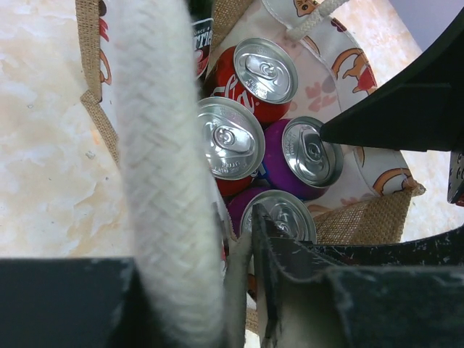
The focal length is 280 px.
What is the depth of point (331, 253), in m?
0.12
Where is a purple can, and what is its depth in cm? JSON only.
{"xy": [301, 164], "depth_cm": 19.1}
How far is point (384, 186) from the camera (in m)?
0.20
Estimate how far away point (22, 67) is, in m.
0.24
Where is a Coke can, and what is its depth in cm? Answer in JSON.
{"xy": [254, 74], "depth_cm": 19.4}
